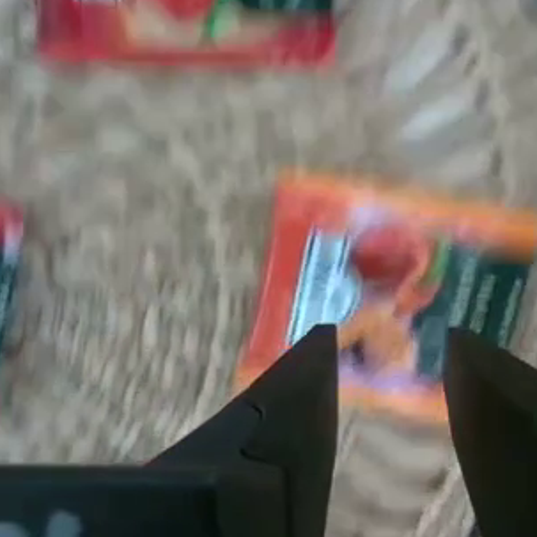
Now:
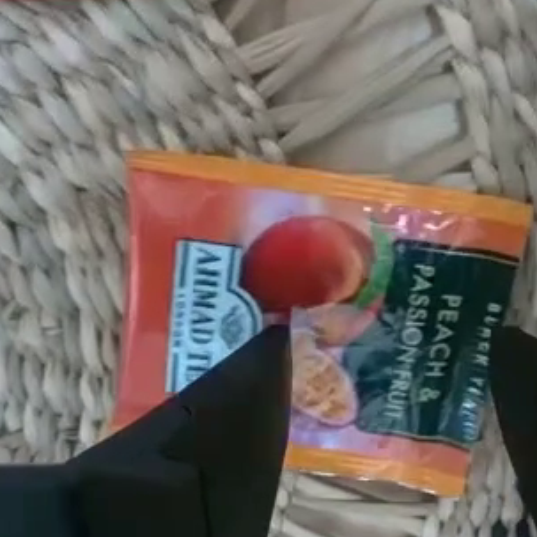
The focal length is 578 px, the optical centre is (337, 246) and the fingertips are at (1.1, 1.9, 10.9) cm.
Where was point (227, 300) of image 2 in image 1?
[335, 279]
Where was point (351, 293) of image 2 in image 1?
[420, 276]
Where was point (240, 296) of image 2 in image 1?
[345, 276]
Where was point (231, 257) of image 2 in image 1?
[342, 250]
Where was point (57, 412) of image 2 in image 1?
[190, 363]
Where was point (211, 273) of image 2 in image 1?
[327, 260]
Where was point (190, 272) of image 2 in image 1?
[312, 258]
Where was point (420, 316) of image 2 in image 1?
[466, 294]
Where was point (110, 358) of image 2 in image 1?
[239, 320]
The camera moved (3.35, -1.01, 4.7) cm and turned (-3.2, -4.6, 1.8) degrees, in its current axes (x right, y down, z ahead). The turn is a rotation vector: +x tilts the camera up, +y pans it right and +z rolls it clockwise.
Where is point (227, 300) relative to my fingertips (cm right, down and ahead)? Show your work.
In image 1: (335, 279)
Lens distortion: small
With the camera's turn undone = (335, 279) rotated by (3.2, 4.6, -1.8) degrees = (382, 246)
Shift in x = 382 - 227 = 155 px
Pixels from centre = 382 - 337 = 45 px
Depth = (focal length * move right - pixels from centre * move ahead) / shift = (578 * 3.35 - 45 * 4.7) / 155 = (1936.3 - 211.5) / 155 = 1724.8 / 155 = 11.1 cm
Right of the camera = (x - centre x) * depth / focal length = (227 - 337) * 11.1 / 578 = -2.1 cm
Down from the camera = (y - centre y) * depth / focal length = (300 - 246) * 11.1 / 578 = 1.0 cm
From the fingertips = (right, down, depth) - fingertips = (-2.1, 1.0, 11.1) - (1.1, 1.9, 10.9) = (-3.2, -0.9, 0.2) cm
Between the fingers? maybe
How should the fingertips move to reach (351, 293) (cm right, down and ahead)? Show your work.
In image 1: (420, 276)
Lens distortion: small
With the camera's turn undone = (420, 276) rotated by (3.2, 4.6, -1.8) degrees = (468, 240)
Shift in x = 468 - 351 = 117 px
Pixels from centre = 468 - 337 = 131 px
Depth = (focal length * move right - pixels from centre * move ahead) / shift = (578 * 3.35 - 131 * 4.7) / 117 = (1936.3 - 615.7) / 117 = 1320.6 / 117 = 11.3 cm
Right of the camera = (x - centre x) * depth / focal length = (351 - 337) * 11.3 / 578 = 0.3 cm
Down from the camera = (y - centre y) * depth / focal length = (293 - 246) * 11.3 / 578 = 0.9 cm
From the fingertips = (right, down, depth) - fingertips = (0.3, 0.9, 11.3) - (1.1, 1.9, 10.9) = (-0.8, -1.0, 0.4) cm
Between the fingers? maybe
